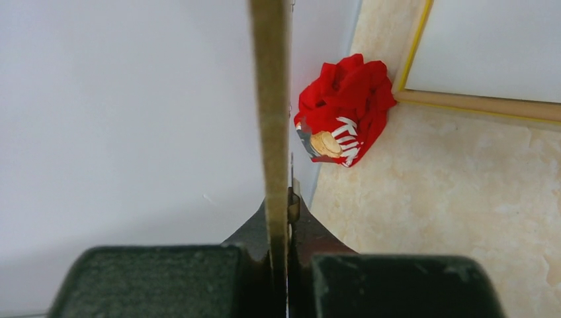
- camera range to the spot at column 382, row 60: 22.2 inches
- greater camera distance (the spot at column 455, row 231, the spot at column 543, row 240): the spot at column 455, row 231
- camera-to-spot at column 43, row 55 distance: 17.7 inches
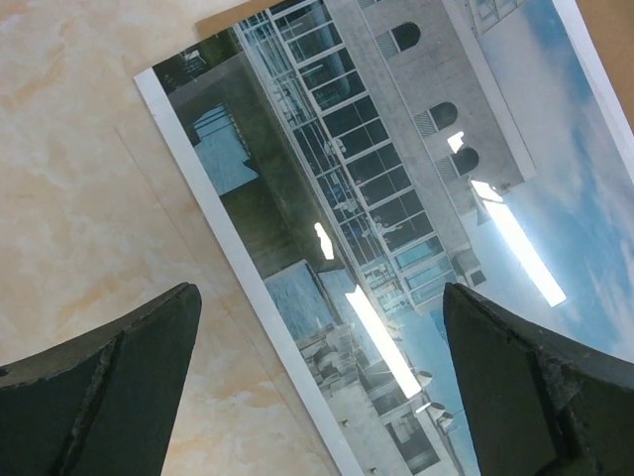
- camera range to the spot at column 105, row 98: 11.4 inches
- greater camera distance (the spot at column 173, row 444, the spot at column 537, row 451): the spot at column 173, row 444
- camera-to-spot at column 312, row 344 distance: 11.9 inches
